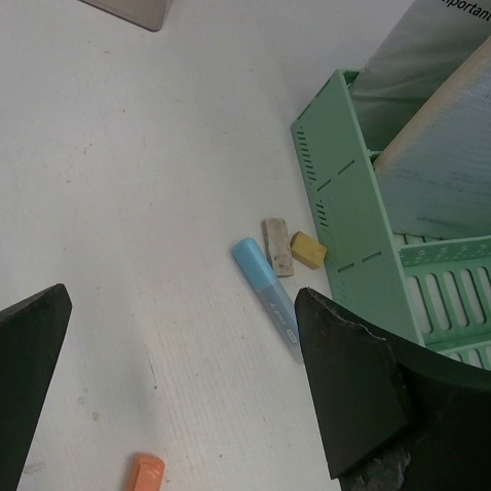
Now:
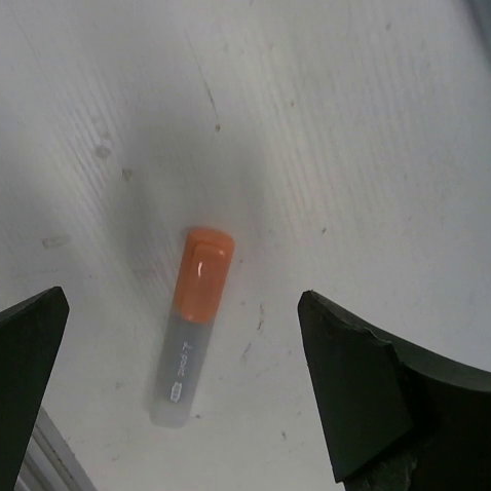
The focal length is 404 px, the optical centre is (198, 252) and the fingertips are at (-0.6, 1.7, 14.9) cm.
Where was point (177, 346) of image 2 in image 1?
out of view
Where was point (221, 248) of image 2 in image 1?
[156, 468]
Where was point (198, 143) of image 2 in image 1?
[143, 396]
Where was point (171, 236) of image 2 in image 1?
[121, 459]
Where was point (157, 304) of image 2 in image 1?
out of view
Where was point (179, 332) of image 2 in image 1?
out of view
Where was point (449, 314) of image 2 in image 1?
out of view
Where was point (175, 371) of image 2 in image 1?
out of view
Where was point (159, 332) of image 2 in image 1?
out of view
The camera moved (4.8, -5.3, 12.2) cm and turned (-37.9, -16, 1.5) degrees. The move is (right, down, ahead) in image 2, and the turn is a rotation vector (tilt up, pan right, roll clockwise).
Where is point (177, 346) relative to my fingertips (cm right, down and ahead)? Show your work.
Same point in image 1: out of view, so can't triangulate
Estimated depth ≈ 21.6 cm
Right of the camera = (x - centre x) × depth / focal length = (177 - 198) × 21.6 / 404 = -1.1 cm
Down from the camera = (y - centre y) × depth / focal length = (346 - 252) × 21.6 / 404 = 5.0 cm
From the fingertips = (right, down, depth) - fingertips = (-1.1, 5.0, 21.6) - (-0.6, 1.7, 14.9) = (-0.5, 3.3, 6.7) cm
Between the fingers? no
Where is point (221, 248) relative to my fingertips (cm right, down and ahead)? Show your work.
Same point in image 1: (156, 468)
Lens distortion: small
Corrected for the turn = (156, 468) rotated by (37.9, 16, -1.5) degrees = (274, 181)
Disparity in y = 181 - 248 = -67 px
Pixels from centre = 181 - 252 = -71 px
Depth = (focal length × move down - pixels from centre × move ahead) / disparity = (404 × (-5.3) - (-71) × 12.2) / (-67) = (-2141.2 - (-866.2)) / (-67) = -1275 / (-67) = 19.0 cm
Right of the camera = (x - centre x) × depth / focal length = (221 - 198) × 19.0 / 404 = 1.1 cm
Down from the camera = (y - centre y) × depth / focal length = (248 - 252) × 19.0 / 404 = -0.2 cm
From the fingertips = (right, down, depth) - fingertips = (1.1, -0.2, 19.0) - (-0.6, 1.7, 14.9) = (1.7, -1.9, 4.1) cm
Between the fingers? no
